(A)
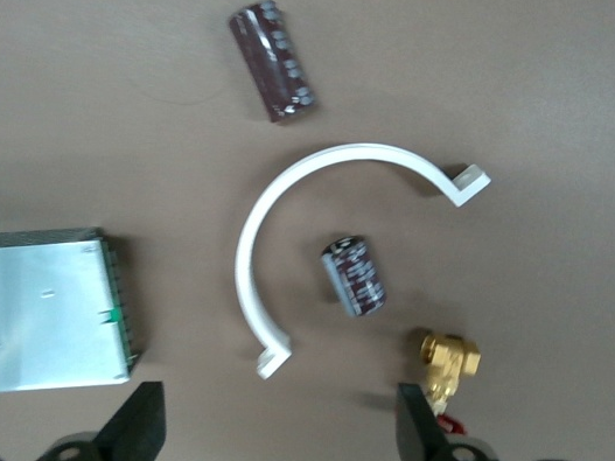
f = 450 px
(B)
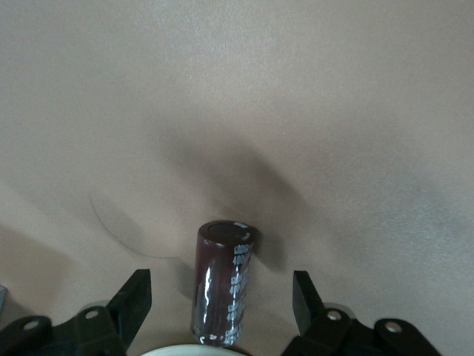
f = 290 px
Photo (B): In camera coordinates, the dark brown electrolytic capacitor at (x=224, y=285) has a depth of 5.7 in.
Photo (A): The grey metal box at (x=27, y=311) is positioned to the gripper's left.
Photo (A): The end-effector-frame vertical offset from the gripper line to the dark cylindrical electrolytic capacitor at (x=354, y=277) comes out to 1.1 in up.
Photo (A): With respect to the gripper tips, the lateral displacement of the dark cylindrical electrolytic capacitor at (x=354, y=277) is 1.6 in right.
